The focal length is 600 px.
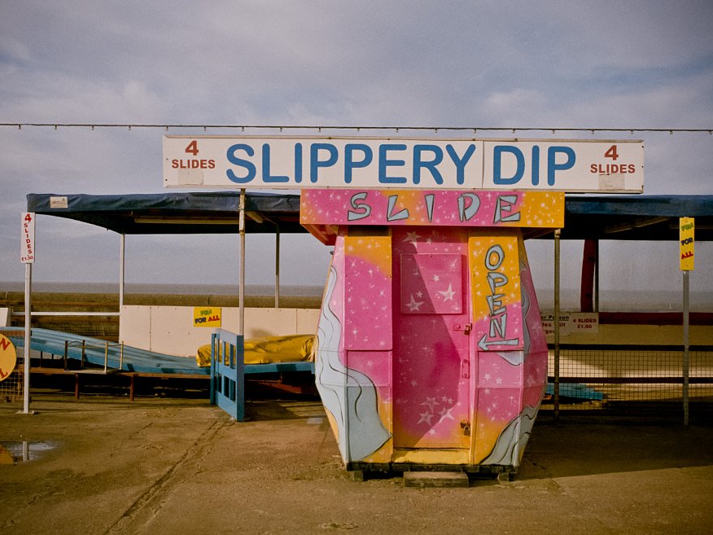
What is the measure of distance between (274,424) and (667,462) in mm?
4972

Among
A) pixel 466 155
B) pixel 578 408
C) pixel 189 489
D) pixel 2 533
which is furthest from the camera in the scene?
pixel 578 408

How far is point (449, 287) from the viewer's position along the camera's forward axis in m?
6.05

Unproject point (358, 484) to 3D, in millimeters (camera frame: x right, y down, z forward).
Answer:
(19, 2142, 5926)

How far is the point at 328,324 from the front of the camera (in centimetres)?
616

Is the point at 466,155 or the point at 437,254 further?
the point at 466,155

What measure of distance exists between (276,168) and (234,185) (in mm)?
637

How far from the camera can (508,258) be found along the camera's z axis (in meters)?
6.04

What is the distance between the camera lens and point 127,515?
16.4 feet

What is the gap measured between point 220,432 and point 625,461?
4.99 meters

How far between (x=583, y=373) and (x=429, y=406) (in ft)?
20.8

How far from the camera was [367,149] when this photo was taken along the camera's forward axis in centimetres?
810

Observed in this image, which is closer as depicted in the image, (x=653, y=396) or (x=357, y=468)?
(x=357, y=468)

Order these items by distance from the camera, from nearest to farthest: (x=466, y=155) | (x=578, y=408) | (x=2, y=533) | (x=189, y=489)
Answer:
(x=2, y=533), (x=189, y=489), (x=466, y=155), (x=578, y=408)

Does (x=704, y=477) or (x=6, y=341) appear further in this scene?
(x=6, y=341)

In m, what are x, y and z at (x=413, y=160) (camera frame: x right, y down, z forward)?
(0.77, -1.44, 8.09)

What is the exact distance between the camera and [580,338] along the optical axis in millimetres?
11308

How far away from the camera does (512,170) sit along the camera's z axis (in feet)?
26.6

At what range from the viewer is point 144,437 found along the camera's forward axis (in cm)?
762

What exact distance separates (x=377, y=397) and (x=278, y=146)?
392cm

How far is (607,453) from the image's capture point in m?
7.30

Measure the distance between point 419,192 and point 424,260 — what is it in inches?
27.1

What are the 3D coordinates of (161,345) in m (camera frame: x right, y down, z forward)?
(-3.89, 1.56, 11.86)
